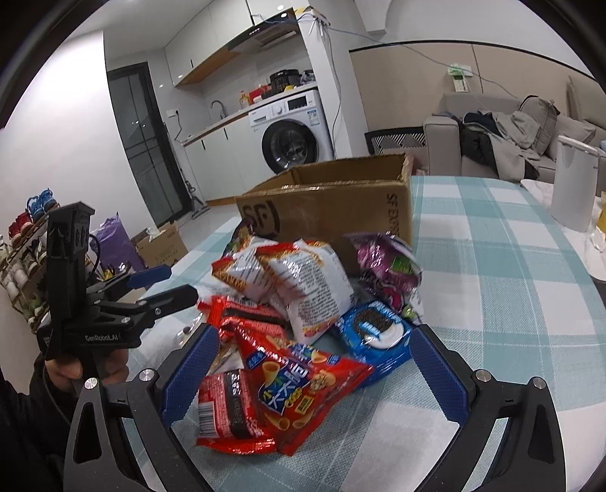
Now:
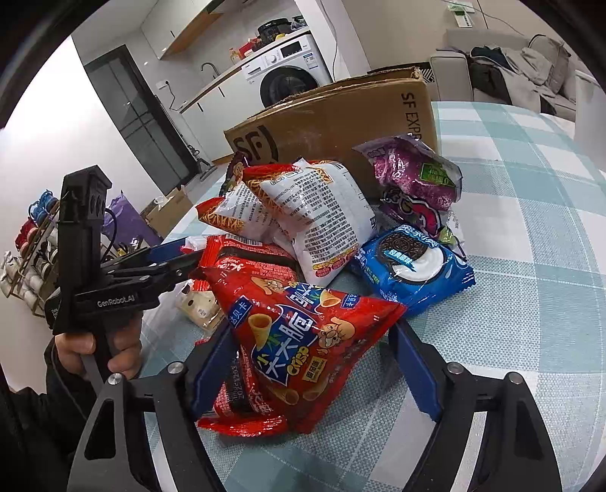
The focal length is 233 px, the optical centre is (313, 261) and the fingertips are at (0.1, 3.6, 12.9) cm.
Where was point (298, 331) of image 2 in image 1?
[296, 376]
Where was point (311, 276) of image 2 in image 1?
[300, 335]
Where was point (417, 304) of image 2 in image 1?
[380, 364]
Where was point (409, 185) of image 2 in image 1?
[382, 273]
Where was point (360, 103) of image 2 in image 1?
[353, 198]
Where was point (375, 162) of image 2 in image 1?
[359, 249]
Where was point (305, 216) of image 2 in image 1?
[301, 291]
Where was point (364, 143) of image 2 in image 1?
[352, 233]
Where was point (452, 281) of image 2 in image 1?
[409, 348]
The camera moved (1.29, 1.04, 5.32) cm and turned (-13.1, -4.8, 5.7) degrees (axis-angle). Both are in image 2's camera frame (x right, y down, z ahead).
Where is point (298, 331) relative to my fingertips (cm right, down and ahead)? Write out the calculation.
Same point in image 1: (296, 376)
Lens distortion: small
Without the rotation = (296, 376) rotated by (13.1, 4.8, -5.7) degrees = (324, 316)
Disparity in x = 324 - 298 = 26 px
Pixels from centre = 324 - 313 = 11 px
Depth = (focal length * move right - pixels from centre * move ahead) / disparity = (233 * 1.29 - 11 * 5.32) / 26 = (300.57 - 58.52) / 26 = 242.05 / 26 = 9.3 cm
Right of the camera = (x - centre x) * depth / focal length = (298 - 313) * 9.3 / 233 = -0.6 cm
Down from the camera = (y - centre y) * depth / focal length = (331 - 261) * 9.3 / 233 = 2.8 cm
Offset = (right, down, depth) - fingertips = (-0.6, 2.8, 9.3) - (0.1, 3.6, 12.9) = (-0.7, -0.8, -3.6) cm
Between the fingers? maybe
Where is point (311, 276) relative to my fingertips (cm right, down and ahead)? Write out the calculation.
Same point in image 1: (300, 335)
Lens distortion: small
Without the rotation = (300, 335) rotated by (13.1, 4.8, -5.7) degrees = (324, 279)
Disparity in x = 324 - 311 = 13 px
Pixels from centre = 324 - 313 = 11 px
Depth = (focal length * move right - pixels from centre * move ahead) / disparity = (233 * 1.29 - 11 * 5.32) / 13 = (300.57 - 58.52) / 13 = 242.05 / 13 = 18.6 cm
Right of the camera = (x - centre x) * depth / focal length = (311 - 313) * 18.6 / 233 = -0.2 cm
Down from the camera = (y - centre y) * depth / focal length = (276 - 261) * 18.6 / 233 = 1.2 cm
Offset = (right, down, depth) - fingertips = (-0.2, 1.2, 18.6) - (0.1, 3.6, 12.9) = (-0.3, -2.4, 5.7) cm
Between the fingers? no
